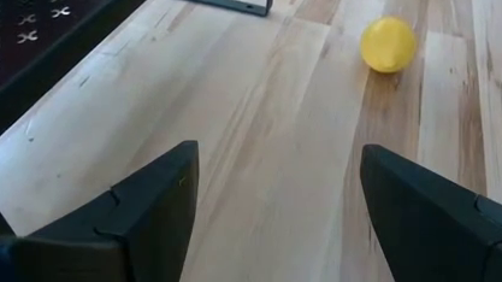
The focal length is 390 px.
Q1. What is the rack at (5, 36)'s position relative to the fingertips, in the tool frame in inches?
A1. Left: 3.6 inches, up: 1.2 inches, forward: 1.3 inches.

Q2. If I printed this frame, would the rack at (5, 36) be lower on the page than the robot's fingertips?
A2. No.

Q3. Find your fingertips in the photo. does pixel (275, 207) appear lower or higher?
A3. Lower.

